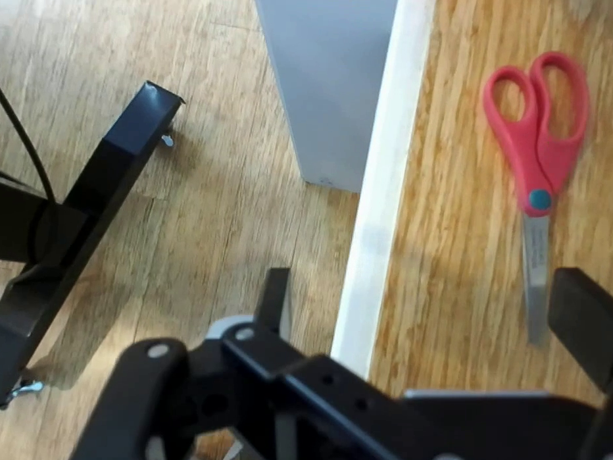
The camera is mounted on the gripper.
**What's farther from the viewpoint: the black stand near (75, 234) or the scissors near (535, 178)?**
the black stand

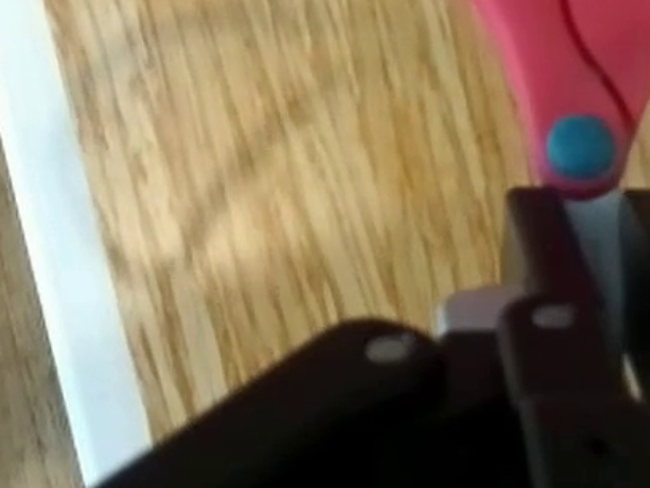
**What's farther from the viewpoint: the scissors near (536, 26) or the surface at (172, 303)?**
the surface at (172, 303)

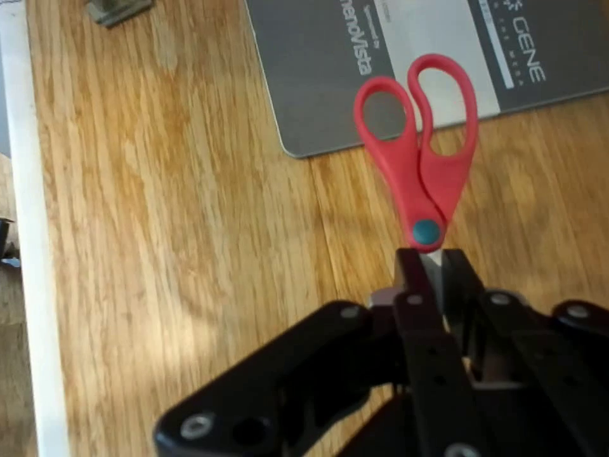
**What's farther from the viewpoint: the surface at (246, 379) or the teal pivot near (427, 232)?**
the teal pivot near (427, 232)

